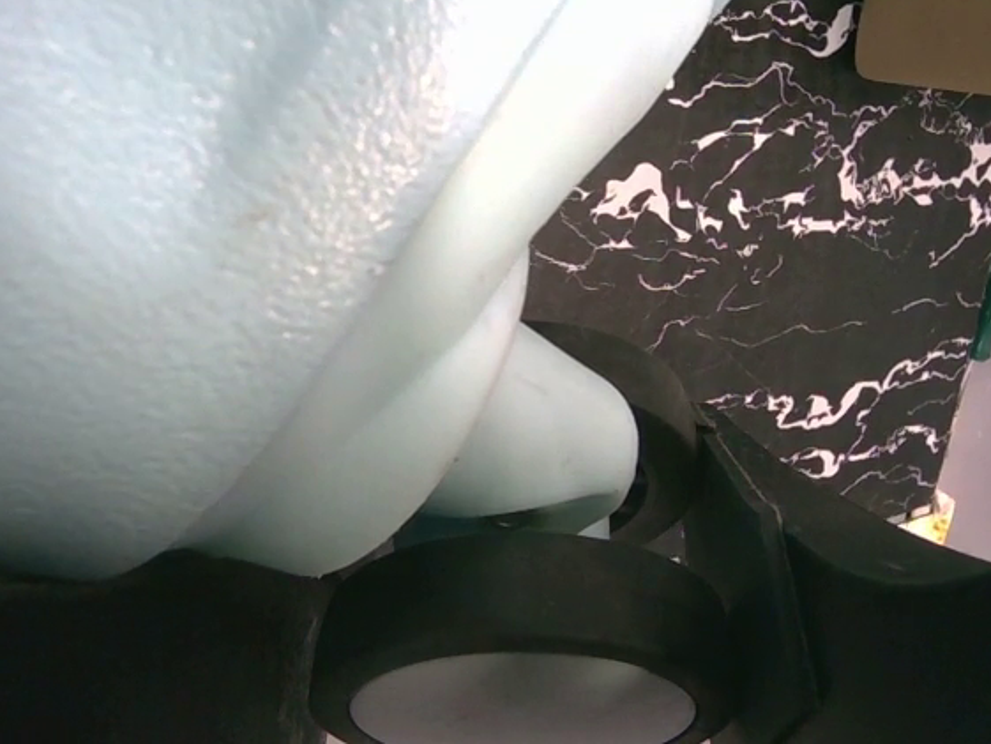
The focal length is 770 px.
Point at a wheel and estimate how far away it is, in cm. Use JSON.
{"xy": [518, 637], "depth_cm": 8.7}
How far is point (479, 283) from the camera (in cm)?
7.0
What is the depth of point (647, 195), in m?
0.358
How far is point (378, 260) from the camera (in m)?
0.061
